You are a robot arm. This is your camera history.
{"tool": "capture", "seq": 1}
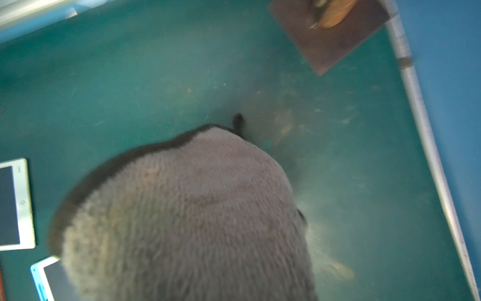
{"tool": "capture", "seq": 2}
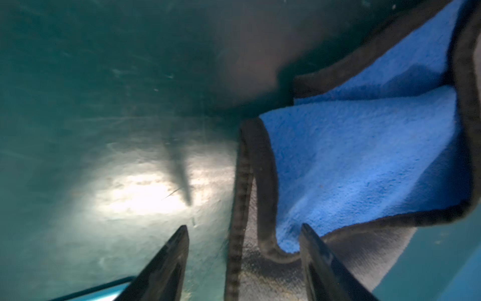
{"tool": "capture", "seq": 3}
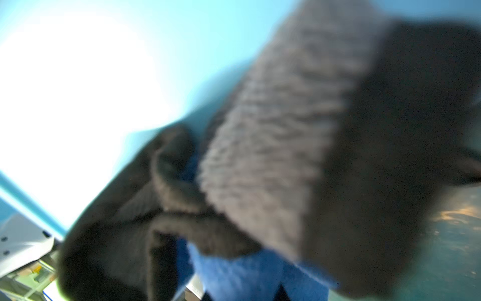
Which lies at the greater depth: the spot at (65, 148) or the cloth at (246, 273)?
the spot at (65, 148)
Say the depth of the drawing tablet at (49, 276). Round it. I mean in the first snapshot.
Roughly 31 cm from the viewpoint.
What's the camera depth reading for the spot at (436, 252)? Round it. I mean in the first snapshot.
Roughly 26 cm.
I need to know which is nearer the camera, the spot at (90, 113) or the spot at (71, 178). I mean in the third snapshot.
The spot at (90, 113) is in front.
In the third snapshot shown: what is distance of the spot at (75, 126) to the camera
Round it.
Around 8 cm.
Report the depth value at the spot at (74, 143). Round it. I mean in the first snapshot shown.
Roughly 31 cm.
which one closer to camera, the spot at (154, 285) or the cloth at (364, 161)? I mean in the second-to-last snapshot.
The spot at (154, 285).
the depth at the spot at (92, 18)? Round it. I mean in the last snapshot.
Approximately 6 cm.
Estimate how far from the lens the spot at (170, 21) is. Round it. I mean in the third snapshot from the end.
The spot at (170, 21) sits about 30 cm away.
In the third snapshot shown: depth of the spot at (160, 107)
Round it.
I'd estimate 7 cm.
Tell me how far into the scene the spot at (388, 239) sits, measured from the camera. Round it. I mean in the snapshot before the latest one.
It's about 15 cm away.
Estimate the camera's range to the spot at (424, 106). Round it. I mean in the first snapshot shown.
Estimated at 26 cm.
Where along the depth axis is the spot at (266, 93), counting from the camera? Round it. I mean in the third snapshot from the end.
It's roughly 28 cm from the lens.
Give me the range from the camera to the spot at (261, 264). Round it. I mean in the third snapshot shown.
It's 6 cm away.
